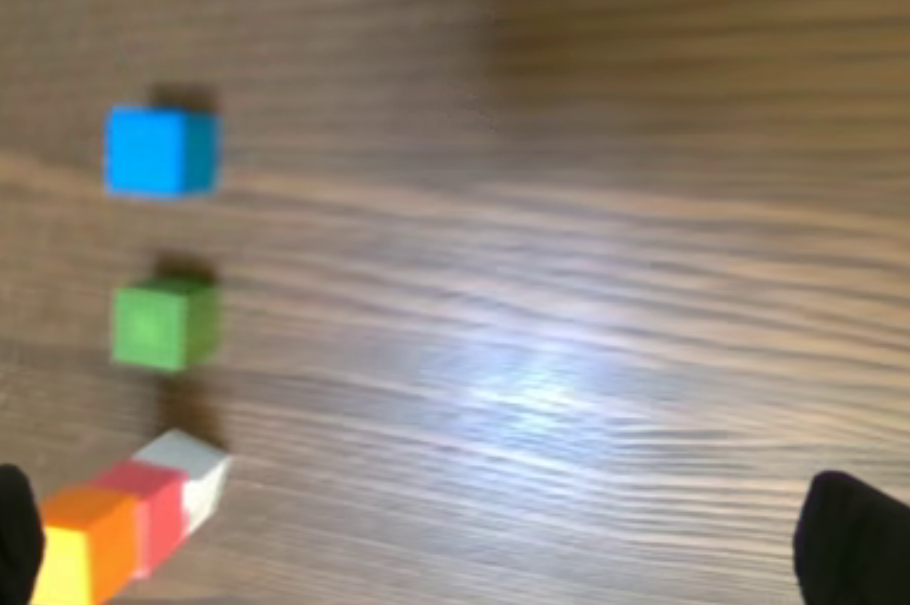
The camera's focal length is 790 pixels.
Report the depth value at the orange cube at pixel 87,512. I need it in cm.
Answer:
~24 centimetres
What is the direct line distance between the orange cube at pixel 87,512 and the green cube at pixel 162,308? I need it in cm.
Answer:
~7 centimetres
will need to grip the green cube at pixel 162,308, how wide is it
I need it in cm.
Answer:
~4 centimetres
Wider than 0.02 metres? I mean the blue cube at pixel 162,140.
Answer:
yes
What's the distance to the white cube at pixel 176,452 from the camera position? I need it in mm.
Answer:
~291 millimetres
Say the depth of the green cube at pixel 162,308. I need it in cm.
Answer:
~27 centimetres
